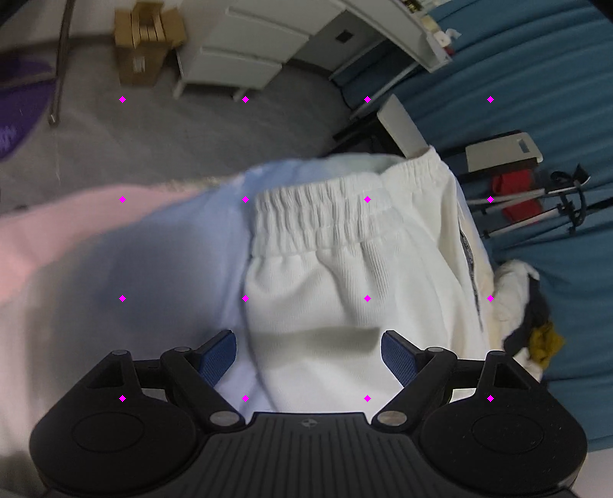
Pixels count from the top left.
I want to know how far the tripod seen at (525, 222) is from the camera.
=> 1110mm.
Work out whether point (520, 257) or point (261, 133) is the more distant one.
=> Point (520, 257).
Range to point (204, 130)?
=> 958mm.
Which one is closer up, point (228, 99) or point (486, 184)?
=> Point (228, 99).
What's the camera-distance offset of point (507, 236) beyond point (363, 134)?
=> 312mm.
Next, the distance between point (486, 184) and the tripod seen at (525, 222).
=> 333mm.
